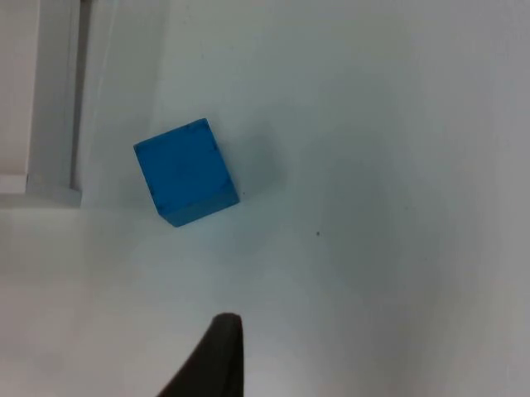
### I'm about to grab the blue block. How wide is it in cm? No need to be exact.
5cm

### Camera distance of the blue block in cm? No need to be exact.
31cm

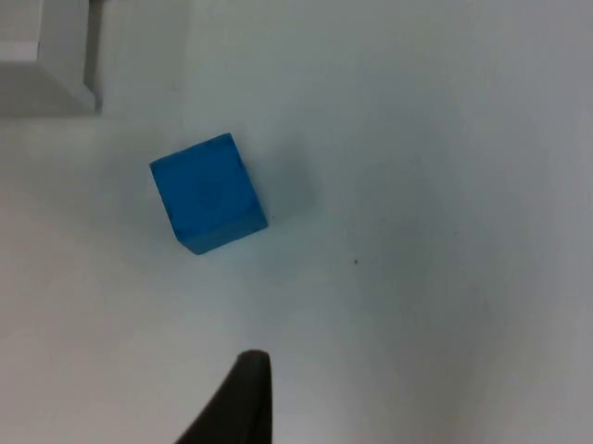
### Camera distance of the blue block in cm? No need to be exact.
31cm

